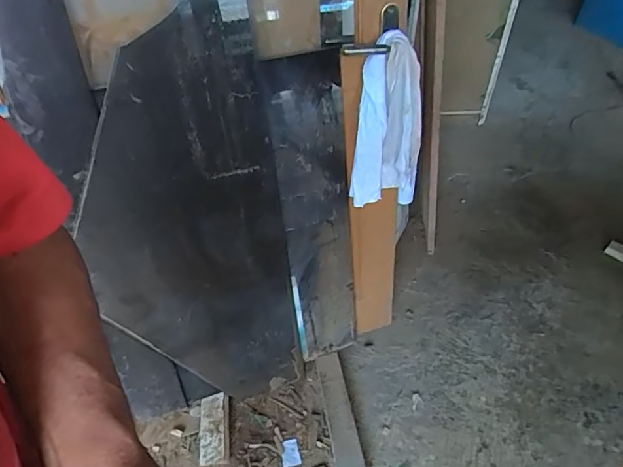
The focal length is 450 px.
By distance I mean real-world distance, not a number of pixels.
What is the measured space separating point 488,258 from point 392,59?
1067 millimetres

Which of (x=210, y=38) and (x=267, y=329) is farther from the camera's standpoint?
(x=267, y=329)

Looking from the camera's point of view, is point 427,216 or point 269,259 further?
point 427,216

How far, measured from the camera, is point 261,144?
3.074 ft

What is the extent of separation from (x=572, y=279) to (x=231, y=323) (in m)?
1.287

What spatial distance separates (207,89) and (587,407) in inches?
52.84

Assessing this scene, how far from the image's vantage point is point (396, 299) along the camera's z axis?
5.188 ft

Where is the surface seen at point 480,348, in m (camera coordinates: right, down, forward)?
(0.544, 0.371, 1.456)

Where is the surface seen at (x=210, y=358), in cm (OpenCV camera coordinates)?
(-26.7, 32.9, 119.0)

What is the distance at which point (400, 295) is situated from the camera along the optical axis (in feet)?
5.239

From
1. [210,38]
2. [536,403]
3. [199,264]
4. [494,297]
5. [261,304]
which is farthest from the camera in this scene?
[494,297]

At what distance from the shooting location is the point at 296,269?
1.158 m

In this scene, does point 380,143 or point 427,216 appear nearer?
point 380,143

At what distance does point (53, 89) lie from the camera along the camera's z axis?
31.05 inches

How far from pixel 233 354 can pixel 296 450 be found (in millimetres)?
311

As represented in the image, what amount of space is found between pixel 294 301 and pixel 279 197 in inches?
12.64

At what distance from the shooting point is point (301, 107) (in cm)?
94.1

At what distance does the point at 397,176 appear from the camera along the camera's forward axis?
1.089 metres

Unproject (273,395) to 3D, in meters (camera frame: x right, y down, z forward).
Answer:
(-0.112, 0.475, 1.322)

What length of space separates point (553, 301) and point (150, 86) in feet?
4.880

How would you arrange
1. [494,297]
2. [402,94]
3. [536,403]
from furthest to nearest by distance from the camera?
1. [494,297]
2. [536,403]
3. [402,94]

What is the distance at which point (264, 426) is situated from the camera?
4.142ft

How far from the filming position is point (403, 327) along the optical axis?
1.503 metres
